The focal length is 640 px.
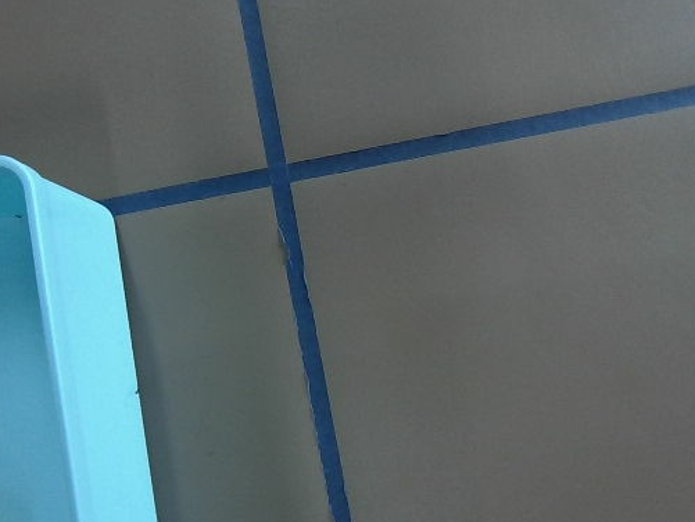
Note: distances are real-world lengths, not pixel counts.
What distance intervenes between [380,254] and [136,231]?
0.132 m

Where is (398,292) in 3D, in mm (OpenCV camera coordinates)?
(27, 17, 343)

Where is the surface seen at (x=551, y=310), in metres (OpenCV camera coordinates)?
(0.108, 0.026, 0.342)

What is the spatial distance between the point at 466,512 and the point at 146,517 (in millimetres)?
165

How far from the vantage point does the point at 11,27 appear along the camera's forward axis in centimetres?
34.8

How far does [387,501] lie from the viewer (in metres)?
0.344

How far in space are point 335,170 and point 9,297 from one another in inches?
7.41

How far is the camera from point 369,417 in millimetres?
344

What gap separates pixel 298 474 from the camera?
0.345 meters

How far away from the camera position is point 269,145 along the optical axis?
0.345m

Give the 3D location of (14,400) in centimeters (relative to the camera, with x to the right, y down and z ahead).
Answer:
(-17.8, 7.5, 34.6)

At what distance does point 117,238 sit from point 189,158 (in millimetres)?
58

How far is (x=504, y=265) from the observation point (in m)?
0.342

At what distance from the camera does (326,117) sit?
13.54 inches

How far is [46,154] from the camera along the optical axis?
0.347 m

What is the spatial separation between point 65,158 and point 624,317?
0.312m

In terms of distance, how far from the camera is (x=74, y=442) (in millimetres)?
245

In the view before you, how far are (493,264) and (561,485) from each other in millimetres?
121
